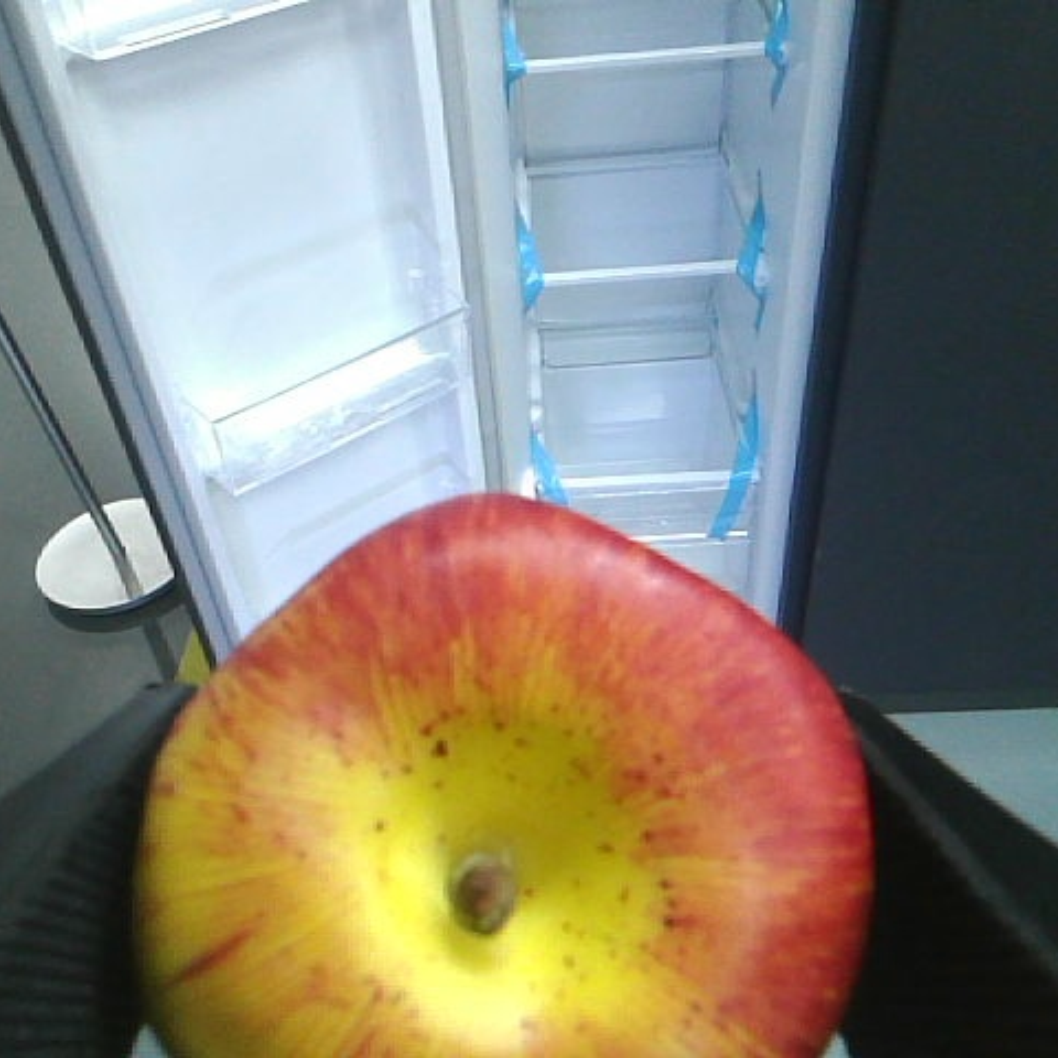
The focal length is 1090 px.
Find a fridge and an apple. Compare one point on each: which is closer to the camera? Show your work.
Fridge: pixel (642, 331), depth ≈ 173.7 cm
Apple: pixel (505, 772), depth ≈ 9.4 cm
Comparison: 9.4 < 173.7
Closer: apple
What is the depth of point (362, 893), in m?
0.088
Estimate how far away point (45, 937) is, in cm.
7.8
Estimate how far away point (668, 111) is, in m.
1.538
